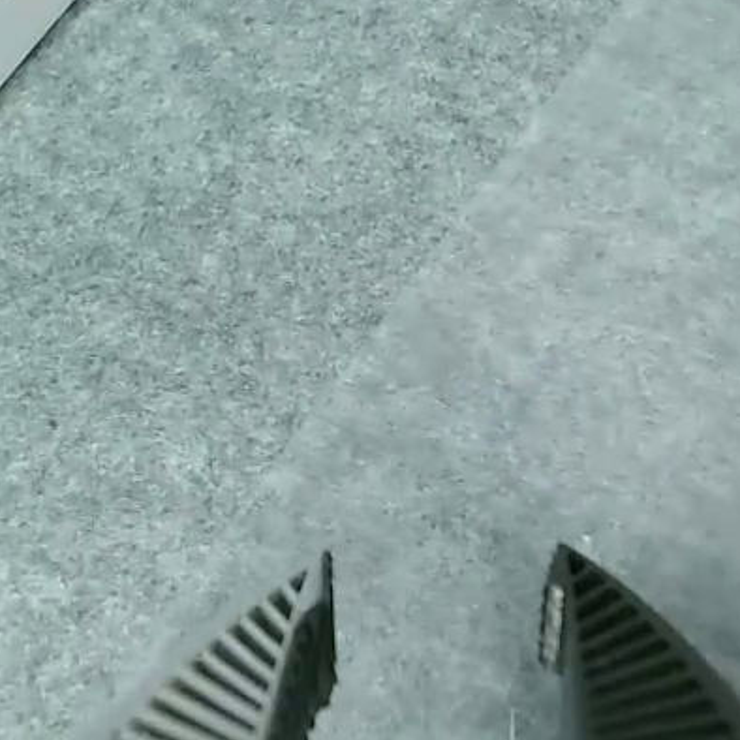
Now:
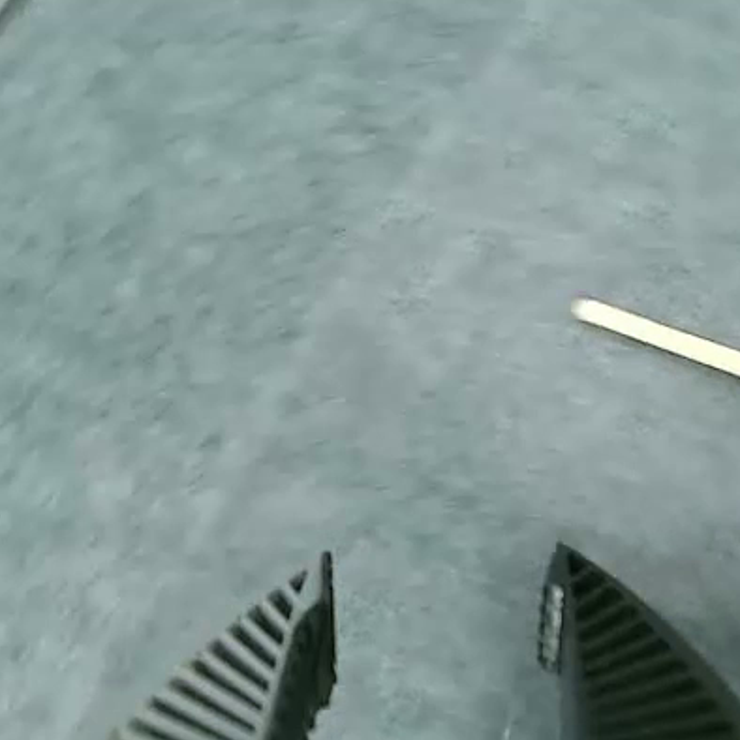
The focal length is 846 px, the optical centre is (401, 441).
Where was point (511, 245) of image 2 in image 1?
[599, 243]
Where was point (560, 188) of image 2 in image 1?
[651, 190]
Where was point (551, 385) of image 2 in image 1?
[632, 388]
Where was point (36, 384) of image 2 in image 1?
[114, 350]
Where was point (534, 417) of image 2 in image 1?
[613, 419]
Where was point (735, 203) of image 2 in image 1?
out of view
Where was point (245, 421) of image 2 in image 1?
[320, 402]
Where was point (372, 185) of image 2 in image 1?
[460, 174]
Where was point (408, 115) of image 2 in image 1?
[500, 106]
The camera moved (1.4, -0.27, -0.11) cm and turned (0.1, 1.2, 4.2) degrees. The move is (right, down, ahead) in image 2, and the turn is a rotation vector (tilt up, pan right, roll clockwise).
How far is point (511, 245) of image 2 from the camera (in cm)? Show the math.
In image 1: (599, 243)
Lens distortion: small
Without the rotation = (599, 243) rotated by (-0.1, -1.2, -4.2) degrees = (565, 232)
Shift in x = 565 - 511 = 54 px
Pixels from centre = 565 - 401 = 164 px
Depth = (focal length · move right - pixels from centre · move ahead) / shift = (846 · 1.4 - 164 · (-0.11)) / 54 = (1184.4 - (-18.04)) / 54 = 1202.44 / 54 = 22.3 cm
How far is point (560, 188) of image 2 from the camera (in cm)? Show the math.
In image 1: (651, 190)
Lens distortion: small
Without the rotation = (651, 190) rotated by (-0.1, -1.2, -4.2) degrees = (613, 176)
Shift in x = 613 - 560 = 53 px
Pixels from centre = 613 - 401 = 212 px
Depth = (focal length · move right - pixels from centre · move ahead) / shift = (846 · 1.4 - 212 · (-0.11)) / 53 = (1184.4 - (-23.32)) / 53 = 1207.72 / 53 = 22.8 cm
